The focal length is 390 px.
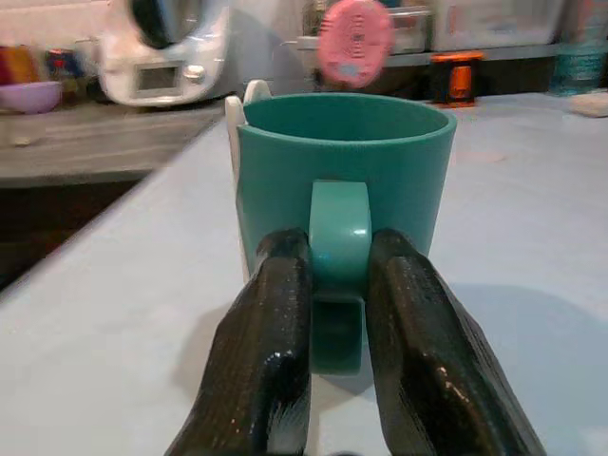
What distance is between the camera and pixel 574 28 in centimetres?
68.8

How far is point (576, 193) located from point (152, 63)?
2.760 ft

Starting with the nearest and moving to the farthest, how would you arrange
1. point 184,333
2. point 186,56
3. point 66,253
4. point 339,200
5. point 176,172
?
point 339,200, point 184,333, point 66,253, point 176,172, point 186,56

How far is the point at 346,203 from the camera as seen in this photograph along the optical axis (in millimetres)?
97

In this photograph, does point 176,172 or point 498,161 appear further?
point 176,172

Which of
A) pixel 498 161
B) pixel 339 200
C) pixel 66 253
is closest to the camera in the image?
pixel 339 200

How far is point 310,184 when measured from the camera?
0.109 metres

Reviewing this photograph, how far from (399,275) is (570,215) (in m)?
0.288

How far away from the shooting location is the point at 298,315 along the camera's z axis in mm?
64

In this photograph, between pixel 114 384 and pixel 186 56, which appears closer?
pixel 114 384

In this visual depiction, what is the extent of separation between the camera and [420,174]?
116mm

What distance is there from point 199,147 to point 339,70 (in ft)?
1.022

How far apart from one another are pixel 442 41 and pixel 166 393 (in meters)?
0.767

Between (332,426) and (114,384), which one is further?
(114,384)

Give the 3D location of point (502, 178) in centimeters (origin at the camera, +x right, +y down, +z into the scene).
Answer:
(18.9, -4.3, 36.8)

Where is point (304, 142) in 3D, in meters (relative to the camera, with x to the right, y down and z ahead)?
(0.000, -0.021, 0.104)

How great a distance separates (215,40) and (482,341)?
2.999ft

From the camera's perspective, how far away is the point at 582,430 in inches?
5.65

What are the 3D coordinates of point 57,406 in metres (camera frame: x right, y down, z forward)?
(-0.109, 0.081, 0.171)

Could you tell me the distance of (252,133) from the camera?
0.376ft

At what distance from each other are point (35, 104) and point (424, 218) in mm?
1129

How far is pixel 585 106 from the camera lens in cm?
55.9

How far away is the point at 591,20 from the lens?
0.669 m
